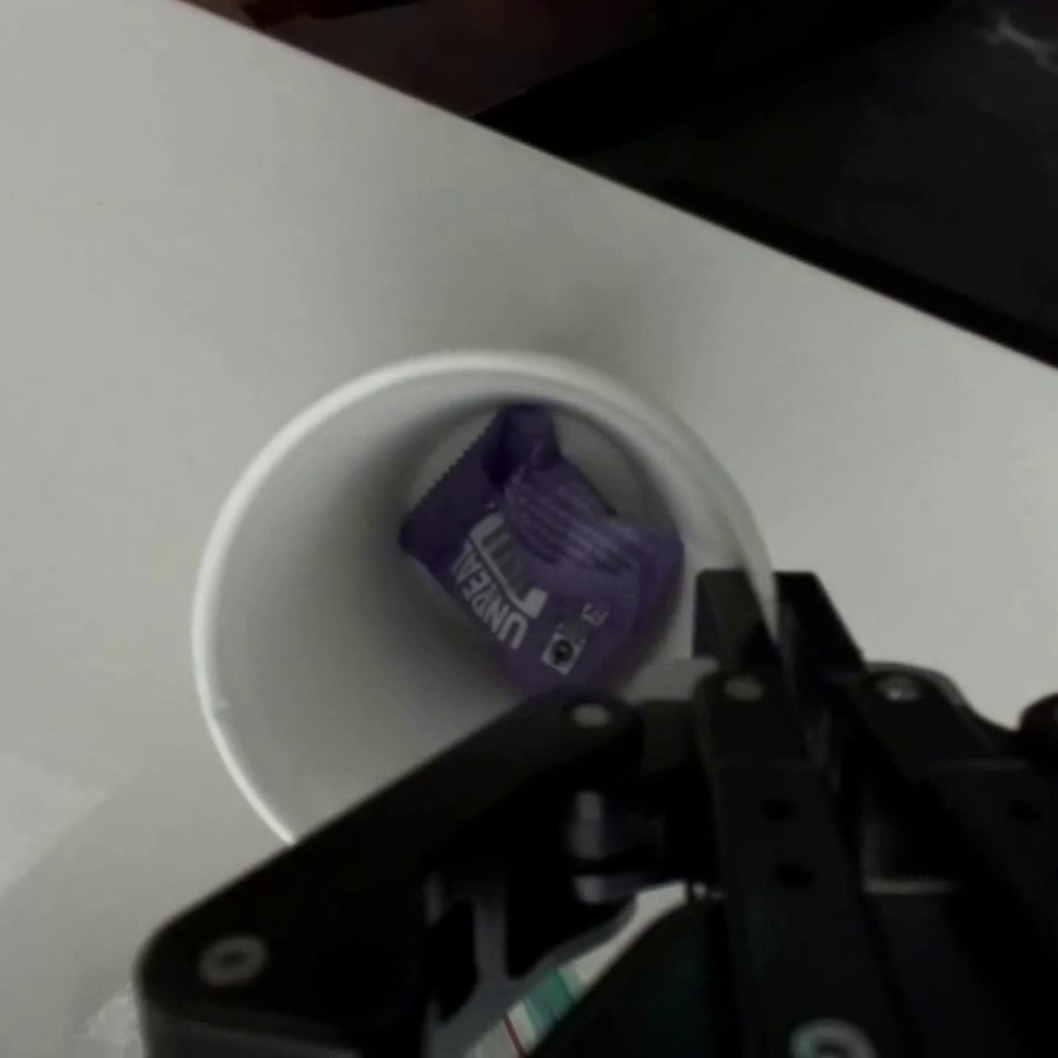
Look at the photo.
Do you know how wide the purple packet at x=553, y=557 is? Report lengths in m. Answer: About 0.040 m.
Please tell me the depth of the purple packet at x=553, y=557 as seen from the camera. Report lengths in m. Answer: About 0.231 m.
